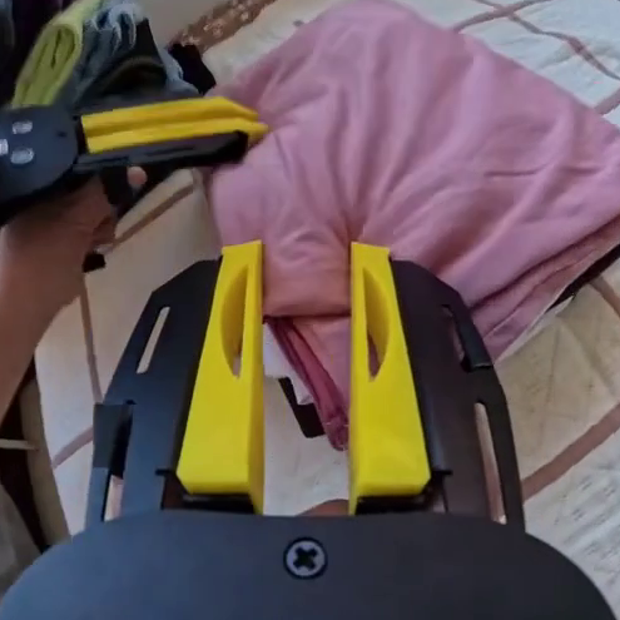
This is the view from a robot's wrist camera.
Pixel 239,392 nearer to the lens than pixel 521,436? Yes.
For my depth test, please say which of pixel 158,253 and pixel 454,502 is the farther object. Pixel 158,253.
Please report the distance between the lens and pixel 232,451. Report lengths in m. 0.067 metres.
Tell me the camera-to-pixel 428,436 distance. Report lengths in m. 0.069 metres.
